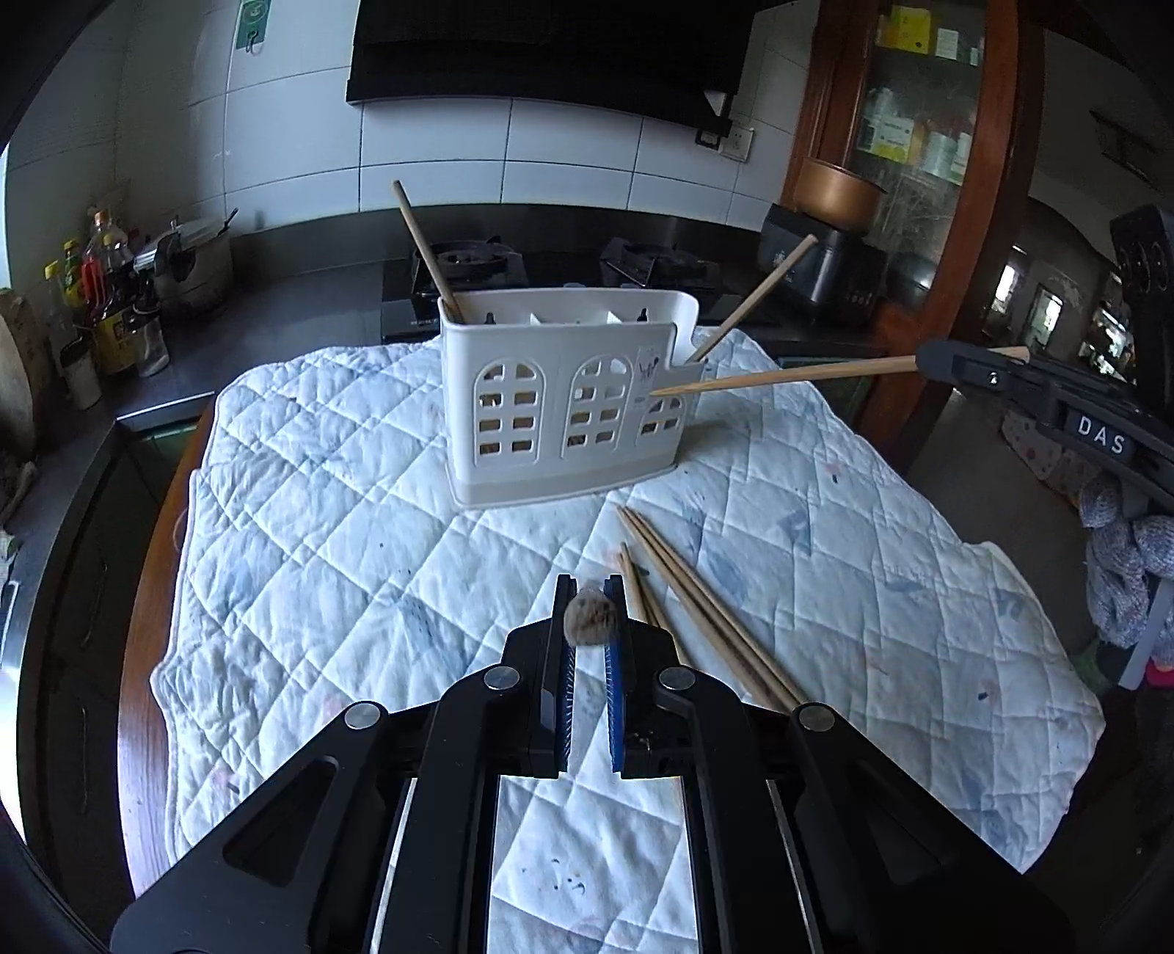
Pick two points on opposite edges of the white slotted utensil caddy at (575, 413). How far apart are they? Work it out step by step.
Real size ≈ 15.5 cm
Endpoints: (569, 287), (580, 493)
Apparent size = sqrt((580 - 569)^2 + (493 - 287)^2) = 206 px
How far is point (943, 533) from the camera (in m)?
0.38
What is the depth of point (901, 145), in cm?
74.7
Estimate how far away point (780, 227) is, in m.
0.89
